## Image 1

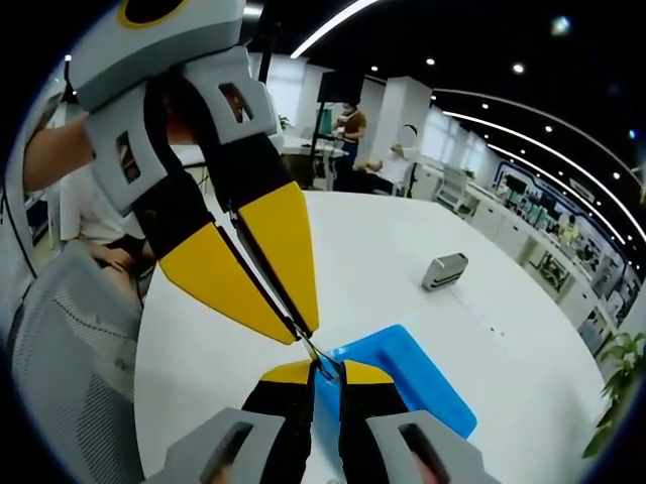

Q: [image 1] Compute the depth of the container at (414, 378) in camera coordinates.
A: About 21.2 cm
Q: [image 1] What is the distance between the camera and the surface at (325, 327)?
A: About 28.8 cm
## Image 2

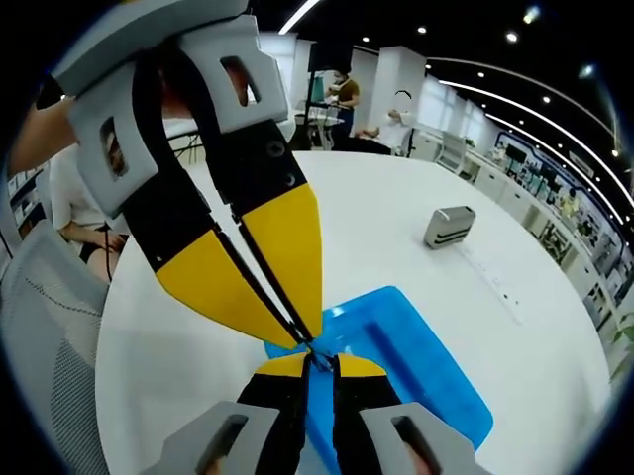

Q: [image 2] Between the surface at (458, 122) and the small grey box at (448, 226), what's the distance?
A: About 619.6 cm
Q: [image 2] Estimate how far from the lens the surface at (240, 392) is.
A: About 14.1 cm
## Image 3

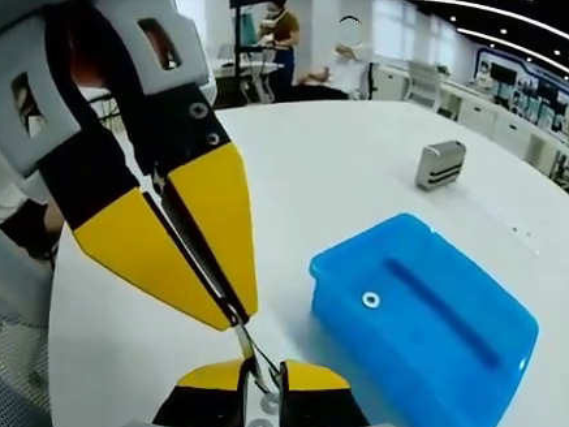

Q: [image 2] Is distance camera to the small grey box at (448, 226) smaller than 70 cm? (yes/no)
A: Yes
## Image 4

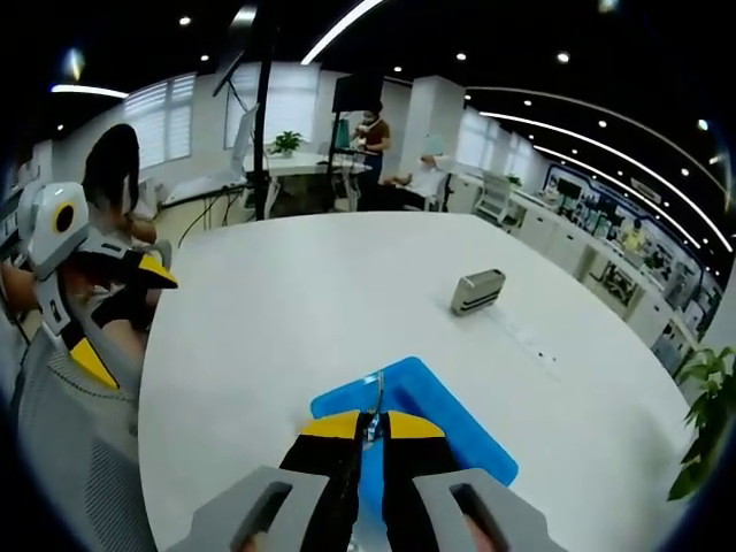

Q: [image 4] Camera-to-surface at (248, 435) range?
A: About 19.7 cm
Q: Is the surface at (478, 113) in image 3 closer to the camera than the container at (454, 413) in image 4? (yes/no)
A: No
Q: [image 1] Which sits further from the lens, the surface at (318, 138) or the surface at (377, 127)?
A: The surface at (377, 127)
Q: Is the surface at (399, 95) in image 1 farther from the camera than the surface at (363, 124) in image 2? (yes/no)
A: No
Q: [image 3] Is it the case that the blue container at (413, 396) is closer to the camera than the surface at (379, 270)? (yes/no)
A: Yes
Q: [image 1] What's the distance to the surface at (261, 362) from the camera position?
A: About 22.5 cm
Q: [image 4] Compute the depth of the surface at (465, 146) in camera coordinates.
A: About 443.5 cm
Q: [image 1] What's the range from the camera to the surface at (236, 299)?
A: About 5.9 cm
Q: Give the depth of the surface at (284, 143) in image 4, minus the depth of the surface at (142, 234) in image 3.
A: 245.6 cm
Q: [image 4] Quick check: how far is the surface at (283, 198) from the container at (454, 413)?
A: About 279.7 cm
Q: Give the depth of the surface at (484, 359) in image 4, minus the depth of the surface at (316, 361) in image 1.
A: 22.7 cm
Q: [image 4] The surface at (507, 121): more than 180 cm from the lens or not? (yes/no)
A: Yes
